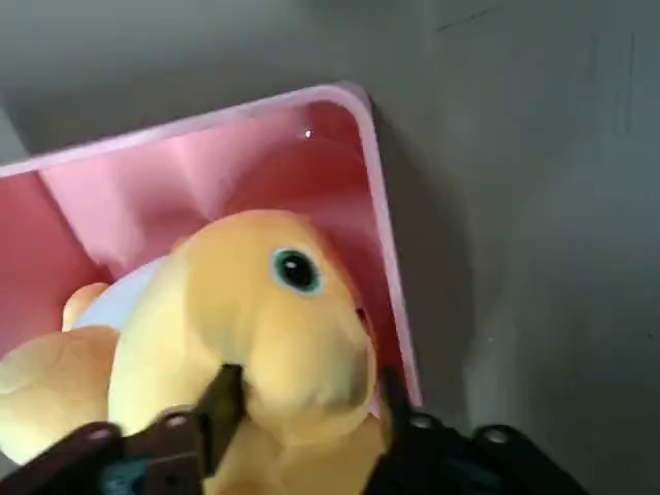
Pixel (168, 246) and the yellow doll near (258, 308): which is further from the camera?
pixel (168, 246)
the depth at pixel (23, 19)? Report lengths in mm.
216
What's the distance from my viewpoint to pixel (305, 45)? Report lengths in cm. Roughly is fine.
20
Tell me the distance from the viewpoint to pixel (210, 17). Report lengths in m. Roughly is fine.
0.20
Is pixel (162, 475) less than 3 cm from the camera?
No.
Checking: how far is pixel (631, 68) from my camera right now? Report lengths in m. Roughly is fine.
0.19
